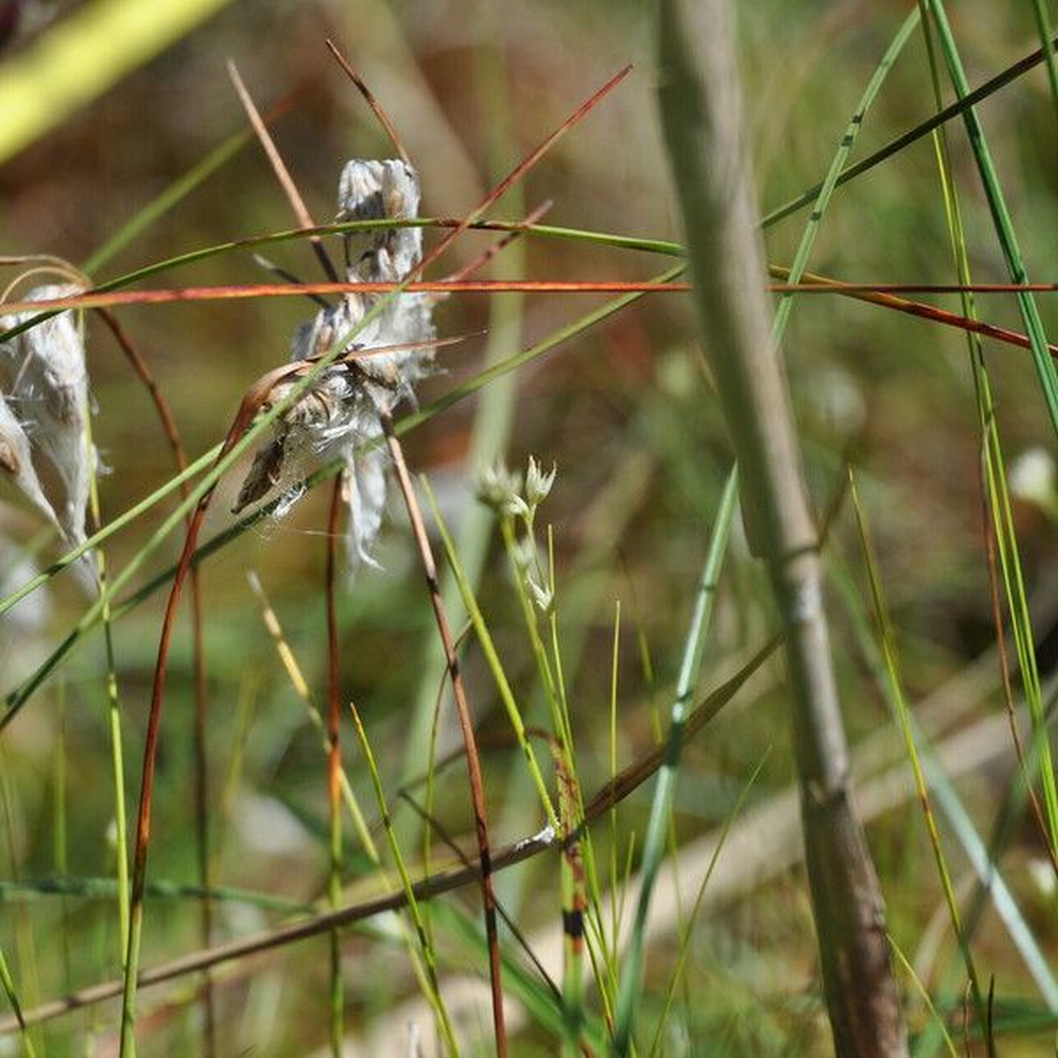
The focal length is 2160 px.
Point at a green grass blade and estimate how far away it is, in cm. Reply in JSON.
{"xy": [672, 766], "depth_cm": 20.0}
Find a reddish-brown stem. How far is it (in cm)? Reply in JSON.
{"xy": [200, 679], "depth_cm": 26.7}
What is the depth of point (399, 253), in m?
0.24
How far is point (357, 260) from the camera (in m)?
0.24
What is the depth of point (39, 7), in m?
0.33
